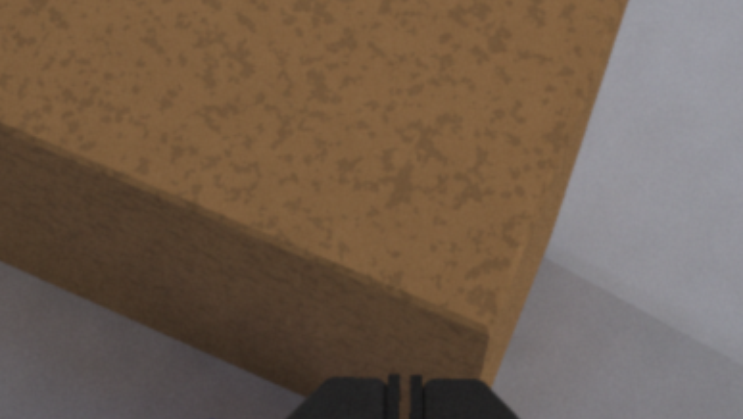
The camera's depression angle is 69°.
